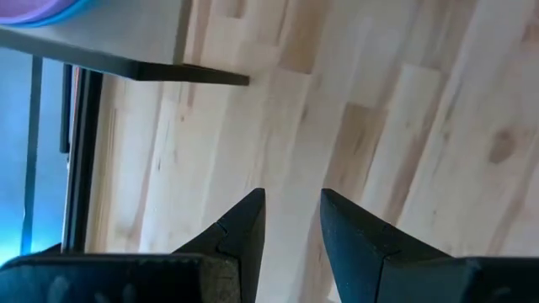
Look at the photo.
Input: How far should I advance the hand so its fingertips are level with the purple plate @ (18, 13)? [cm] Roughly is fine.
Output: It's 8 cm.
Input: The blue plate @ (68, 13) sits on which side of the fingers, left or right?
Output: Left!
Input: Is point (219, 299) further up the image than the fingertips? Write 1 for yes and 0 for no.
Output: 0.
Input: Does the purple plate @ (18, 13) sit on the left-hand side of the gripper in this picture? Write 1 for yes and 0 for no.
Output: 1
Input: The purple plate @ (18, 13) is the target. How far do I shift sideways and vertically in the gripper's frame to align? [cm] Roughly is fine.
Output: You'd move 16 cm left and 8 cm up.
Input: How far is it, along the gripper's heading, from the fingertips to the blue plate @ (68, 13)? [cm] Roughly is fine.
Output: Approximately 8 cm.
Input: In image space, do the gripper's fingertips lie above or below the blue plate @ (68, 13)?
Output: The gripper's fingertips appear below the blue plate @ (68, 13) in the 2D image.
